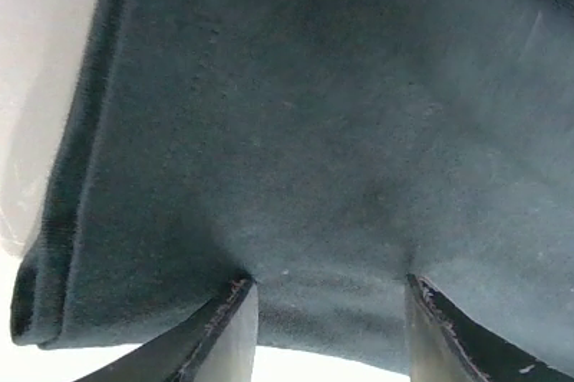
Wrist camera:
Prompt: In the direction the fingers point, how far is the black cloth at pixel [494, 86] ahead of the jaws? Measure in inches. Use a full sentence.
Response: The gripper's remaining advance to be level with the black cloth at pixel [494, 86] is 0.6 inches.

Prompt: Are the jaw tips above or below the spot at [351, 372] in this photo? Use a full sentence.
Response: In the photo, the jaw tips are above the spot at [351, 372].

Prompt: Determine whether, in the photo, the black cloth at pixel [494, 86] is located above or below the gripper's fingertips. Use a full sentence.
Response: The black cloth at pixel [494, 86] appears above the gripper's fingertips in the photo.

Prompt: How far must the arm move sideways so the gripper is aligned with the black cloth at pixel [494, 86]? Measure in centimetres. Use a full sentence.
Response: The lateral offset of the black cloth at pixel [494, 86] from the gripper fingertips is 3.4 centimetres to the right.

